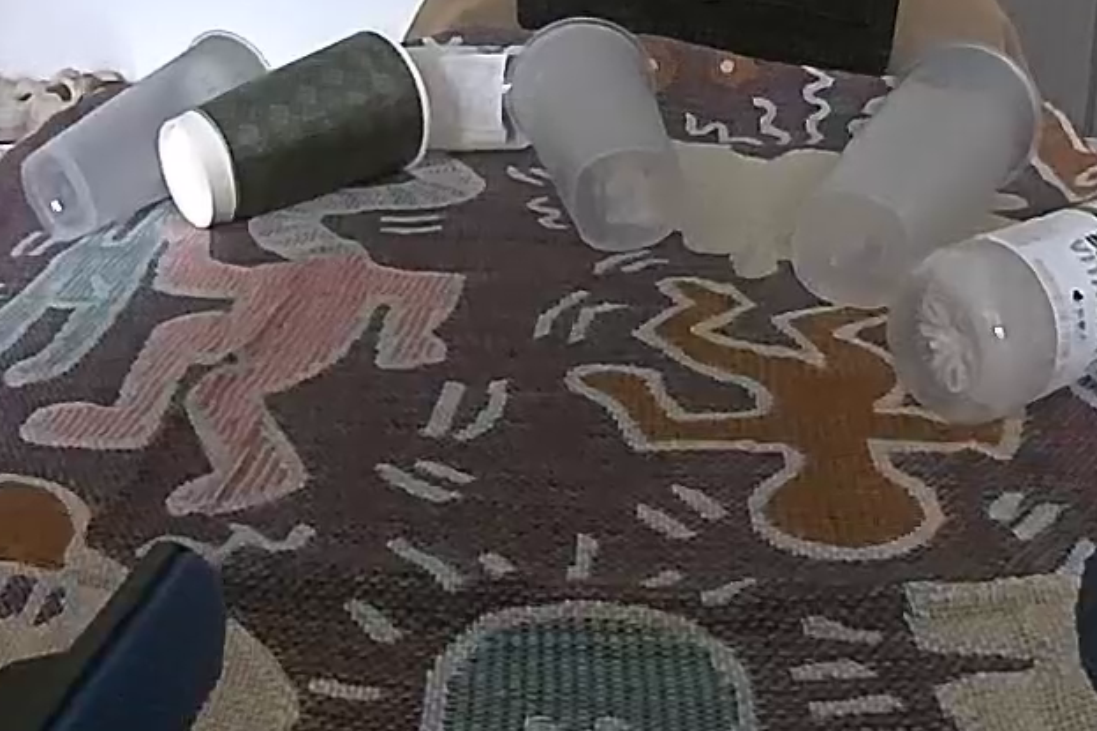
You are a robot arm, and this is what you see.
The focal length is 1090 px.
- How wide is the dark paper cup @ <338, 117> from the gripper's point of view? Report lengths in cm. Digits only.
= 7.2
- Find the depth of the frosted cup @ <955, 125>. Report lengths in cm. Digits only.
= 50.4
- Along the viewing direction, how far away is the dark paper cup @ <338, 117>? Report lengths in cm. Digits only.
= 56.4
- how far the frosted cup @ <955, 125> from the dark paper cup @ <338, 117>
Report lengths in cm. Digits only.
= 31.9
